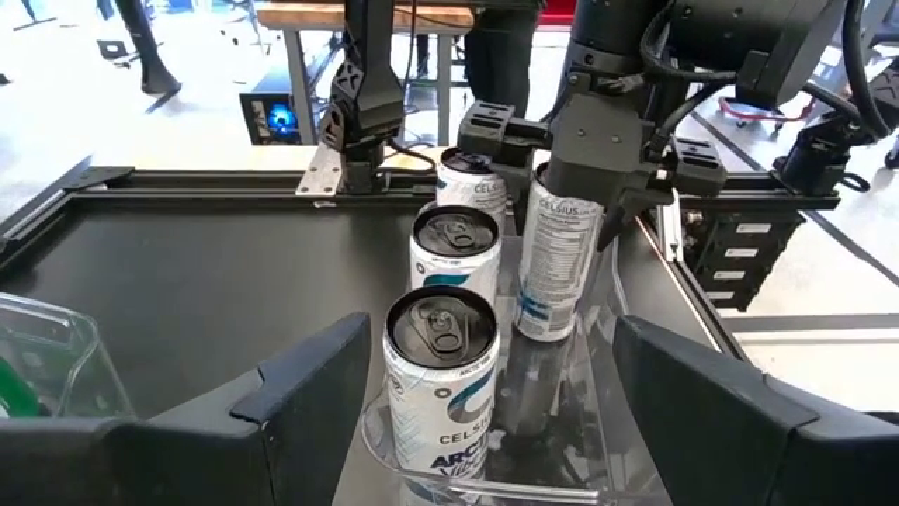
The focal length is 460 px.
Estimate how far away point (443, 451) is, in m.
0.23
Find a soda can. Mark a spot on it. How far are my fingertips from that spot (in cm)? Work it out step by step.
Where the fingertips would meet: pixel (496, 336), depth ≈ 11.0 cm
Soda can: pixel (469, 184), depth ≈ 32.7 cm
Forward = object depth - fingertip depth = 32.7 - 11.0 = 21.7 cm
Right of the fingertips ≈ 0.1 cm
Down from the fingertips ≈ -7.1 cm
Straight-line distance = √(forward² + right² + down²) = √(21.7² + 0.1² + (-7.1)²) = 22.8 cm
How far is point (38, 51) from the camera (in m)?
3.57
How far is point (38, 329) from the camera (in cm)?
31.0
